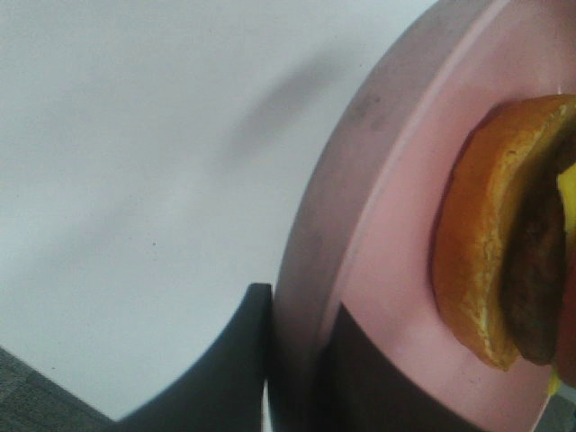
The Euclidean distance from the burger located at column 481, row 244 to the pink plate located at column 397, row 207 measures 1.0 in.
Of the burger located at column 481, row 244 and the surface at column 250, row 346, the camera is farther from the burger located at column 481, row 244.
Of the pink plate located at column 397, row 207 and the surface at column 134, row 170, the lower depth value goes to the pink plate located at column 397, row 207.
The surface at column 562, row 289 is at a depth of 4.8 in.
